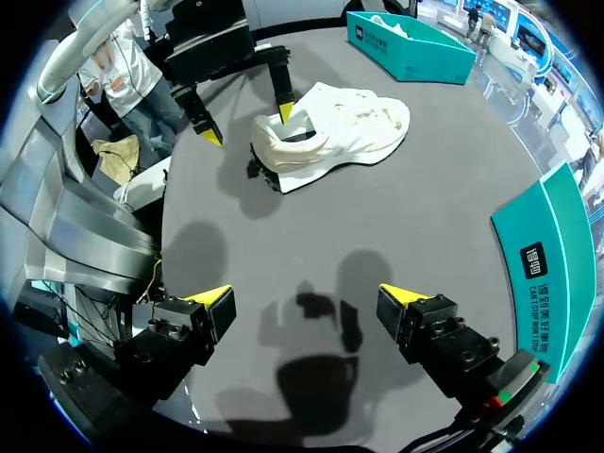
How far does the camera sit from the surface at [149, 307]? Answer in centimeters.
around 48.3 cm
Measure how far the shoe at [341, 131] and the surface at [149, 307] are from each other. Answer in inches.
around 30.2 in
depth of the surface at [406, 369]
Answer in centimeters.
around 19.4 cm
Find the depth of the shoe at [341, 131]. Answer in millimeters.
around 254 mm
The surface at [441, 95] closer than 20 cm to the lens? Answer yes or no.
no
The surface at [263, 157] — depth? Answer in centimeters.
around 27.0 cm
